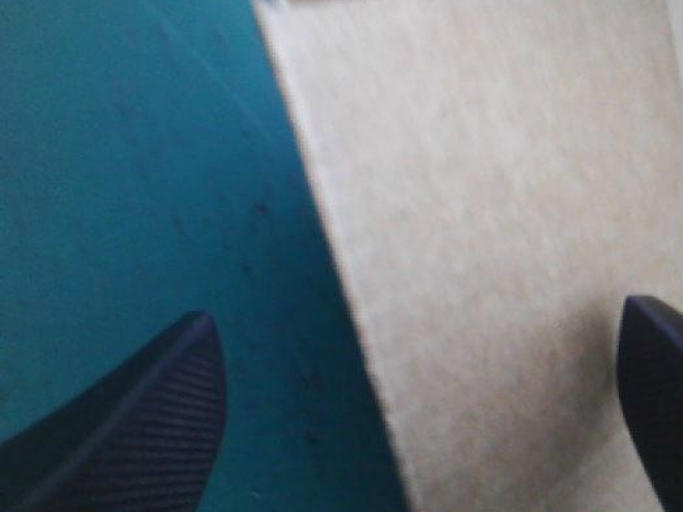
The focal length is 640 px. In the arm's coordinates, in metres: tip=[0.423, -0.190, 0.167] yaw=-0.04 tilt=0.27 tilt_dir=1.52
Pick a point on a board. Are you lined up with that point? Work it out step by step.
Board: pixel (509, 229)
Where the gripper would land: (421, 351)
Gap right in the image: about 0.016 m
Gap up in the image: about 0.024 m
Image right, in the arm's axes = (cos(yaw), sin(yaw)) = (cos(-0.04), sin(-0.04)) = (0.999, -0.040)
Image up, in the arm's axes = (-sin(yaw), cos(yaw)) = (0.040, 0.999)
Move = gap right * image right + gap up * image up = 0.016 * (0.999, -0.040) + 0.024 * (0.040, 0.999) = (0.017, 0.023) m
Goal = tip + move = (0.423, -0.190) + (0.017, 0.023) = (0.440, -0.167) m
Distance to move = sqrt(0.017^2 + 0.023^2) = 0.029 m
Lined up (within 0.02 m)? 0.029 >= 0.02, so no
